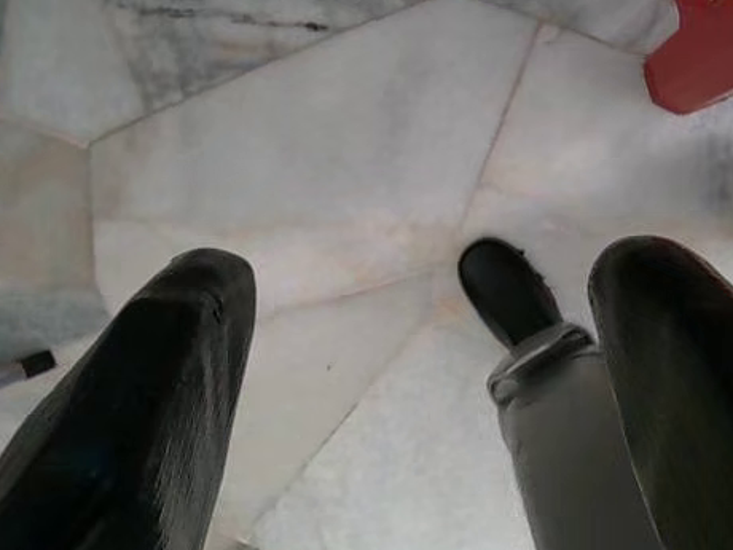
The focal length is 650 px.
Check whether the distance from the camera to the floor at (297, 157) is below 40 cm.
No.
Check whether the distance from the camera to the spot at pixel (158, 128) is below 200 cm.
Yes.
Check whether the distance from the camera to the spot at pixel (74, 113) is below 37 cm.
No.
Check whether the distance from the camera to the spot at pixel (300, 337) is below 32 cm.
No.
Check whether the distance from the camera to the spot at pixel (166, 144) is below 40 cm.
No.
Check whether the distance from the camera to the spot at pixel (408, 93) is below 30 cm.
No.
